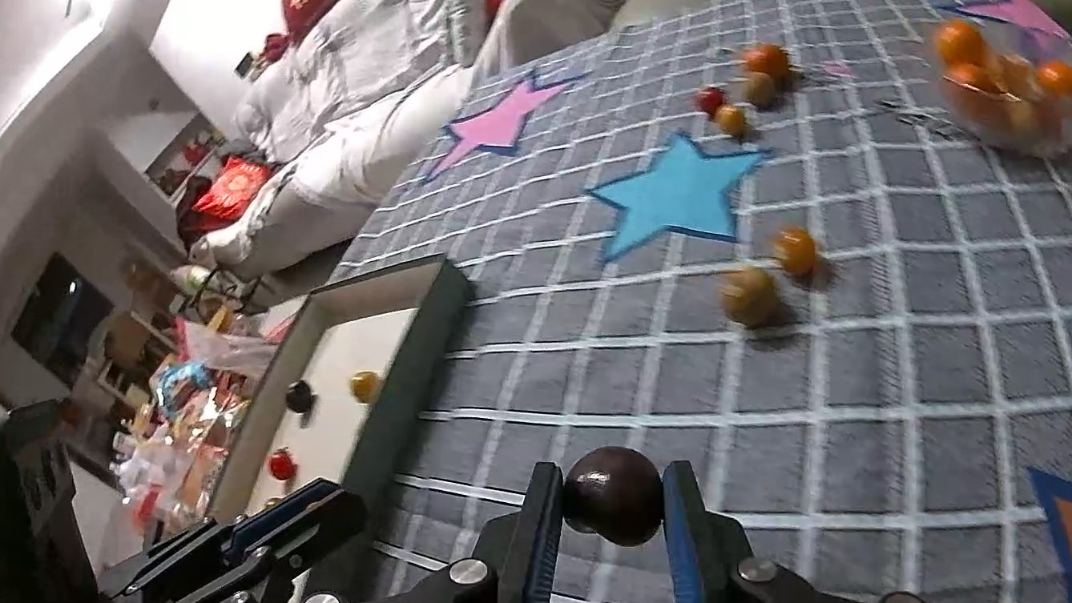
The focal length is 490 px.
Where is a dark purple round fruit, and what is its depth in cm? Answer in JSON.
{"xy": [612, 507], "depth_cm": 11.6}
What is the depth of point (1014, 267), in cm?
16.7
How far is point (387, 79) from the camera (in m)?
1.571
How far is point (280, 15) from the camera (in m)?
1.601
